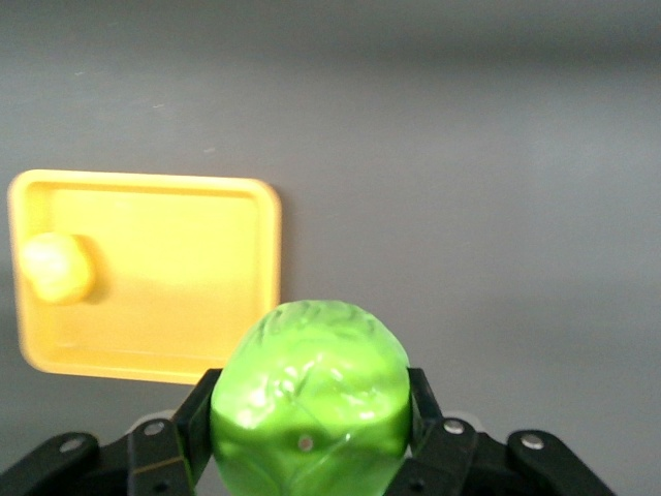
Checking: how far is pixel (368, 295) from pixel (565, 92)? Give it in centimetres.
33 cm

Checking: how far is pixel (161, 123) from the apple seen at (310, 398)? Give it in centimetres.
46 cm

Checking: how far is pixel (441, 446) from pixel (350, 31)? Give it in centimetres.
46 cm

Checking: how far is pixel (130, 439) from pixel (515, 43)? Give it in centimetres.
52 cm

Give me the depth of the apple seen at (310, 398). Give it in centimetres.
12 cm

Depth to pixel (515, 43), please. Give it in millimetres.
449 mm

